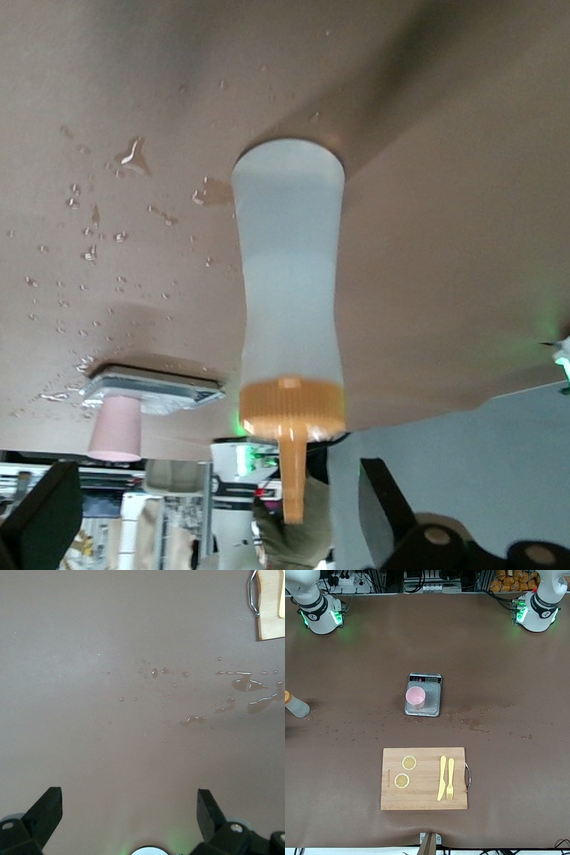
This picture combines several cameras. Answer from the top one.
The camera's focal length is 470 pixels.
left or right to line up w/ the sauce bottle @ (288, 280)? Return JSON.

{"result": "right"}

For the sauce bottle @ (288, 280), give the up-or-down offset from the gripper's boresight in the wrist image. Give it in inches. No need to be exact. Return JSON. Count up as positive.

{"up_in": 2}

For this image, determine the depth of the sauce bottle @ (288, 280). Give it in inches. No need to be exact. Return JSON.

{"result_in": 10}

